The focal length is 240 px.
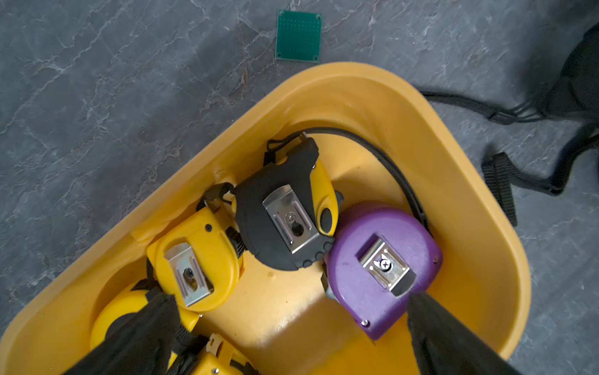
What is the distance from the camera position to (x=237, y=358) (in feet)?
0.557

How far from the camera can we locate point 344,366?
179 millimetres

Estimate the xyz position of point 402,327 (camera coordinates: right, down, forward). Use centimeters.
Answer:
(6.9, 8.8, 17.0)

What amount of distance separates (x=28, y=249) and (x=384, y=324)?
0.823 ft

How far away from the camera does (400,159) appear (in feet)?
0.501

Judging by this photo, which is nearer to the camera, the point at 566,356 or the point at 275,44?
the point at 275,44

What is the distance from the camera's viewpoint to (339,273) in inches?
5.95

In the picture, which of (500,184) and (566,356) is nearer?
(500,184)

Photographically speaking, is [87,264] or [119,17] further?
[119,17]

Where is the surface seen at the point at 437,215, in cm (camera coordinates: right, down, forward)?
(8.5, 1.6, 15.5)

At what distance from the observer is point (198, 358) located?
0.520ft

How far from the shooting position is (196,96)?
0.514 ft

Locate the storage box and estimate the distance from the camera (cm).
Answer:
(350, 73), 10.2 cm

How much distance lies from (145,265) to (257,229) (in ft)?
0.306

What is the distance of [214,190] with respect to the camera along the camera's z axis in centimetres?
14.1

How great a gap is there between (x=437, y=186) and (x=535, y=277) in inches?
5.12

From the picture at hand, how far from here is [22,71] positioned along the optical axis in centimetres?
14.6
